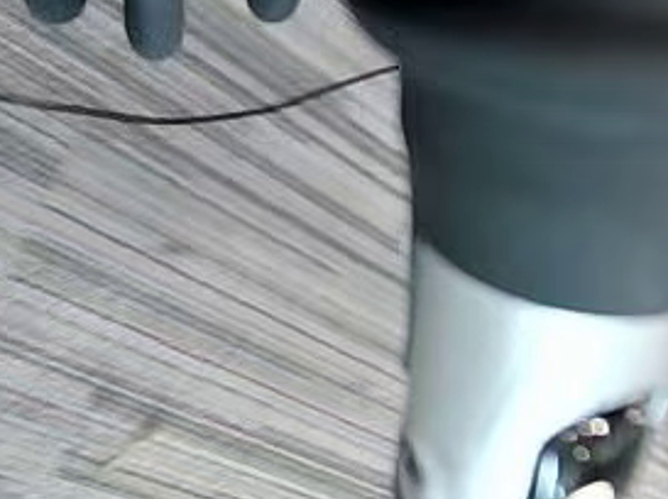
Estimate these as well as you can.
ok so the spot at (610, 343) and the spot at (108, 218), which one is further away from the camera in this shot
The spot at (108, 218) is further.
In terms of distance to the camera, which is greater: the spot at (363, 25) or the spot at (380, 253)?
Farther: the spot at (380, 253)
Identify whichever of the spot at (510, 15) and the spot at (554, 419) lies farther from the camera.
the spot at (554, 419)
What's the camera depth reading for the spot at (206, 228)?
Its depth is about 73 cm.
